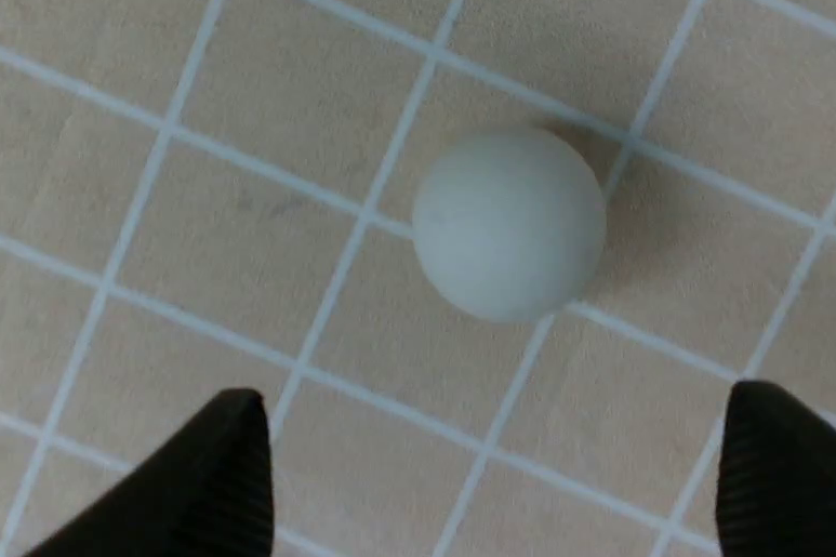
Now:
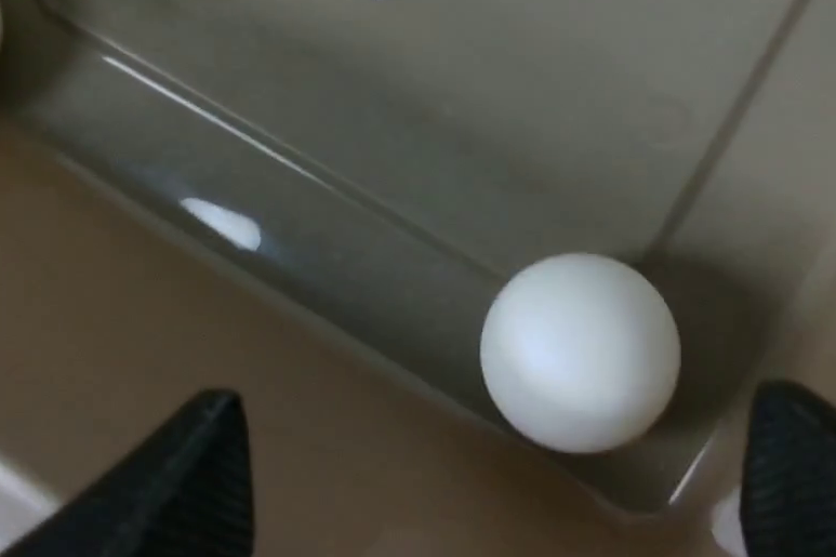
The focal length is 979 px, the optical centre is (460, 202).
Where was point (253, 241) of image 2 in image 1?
out of view
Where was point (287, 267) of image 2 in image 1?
out of view
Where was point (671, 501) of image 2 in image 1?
out of view
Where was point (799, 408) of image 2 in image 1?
on the gripper
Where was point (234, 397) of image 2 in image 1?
on the gripper
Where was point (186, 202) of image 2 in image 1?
out of view
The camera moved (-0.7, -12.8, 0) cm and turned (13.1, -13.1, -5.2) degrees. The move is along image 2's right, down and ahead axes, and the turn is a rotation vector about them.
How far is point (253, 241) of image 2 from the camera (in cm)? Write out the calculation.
Same point in image 1: out of view, so can't triangulate
Depth ≈ 24.0 cm
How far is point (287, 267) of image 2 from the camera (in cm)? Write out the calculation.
Same point in image 1: out of view, so can't triangulate
Depth ≈ 23.8 cm
